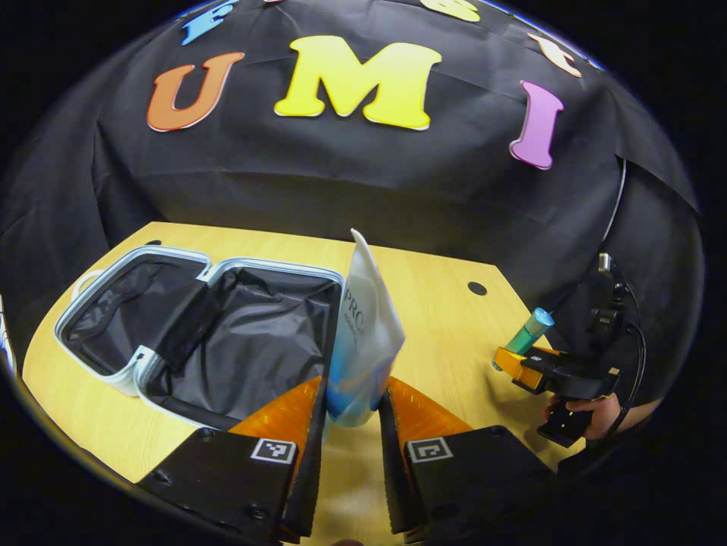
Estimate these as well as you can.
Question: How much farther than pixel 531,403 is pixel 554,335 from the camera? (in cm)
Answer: That's about 31.5 centimetres.

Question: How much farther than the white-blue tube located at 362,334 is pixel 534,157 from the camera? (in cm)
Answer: That's about 32.5 centimetres.

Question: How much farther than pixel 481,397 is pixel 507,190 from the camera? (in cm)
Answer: That's about 20.5 centimetres.

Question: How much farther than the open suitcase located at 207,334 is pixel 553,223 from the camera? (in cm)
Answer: That's about 23.8 centimetres.

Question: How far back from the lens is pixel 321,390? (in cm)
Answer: Roughly 11.4 centimetres.

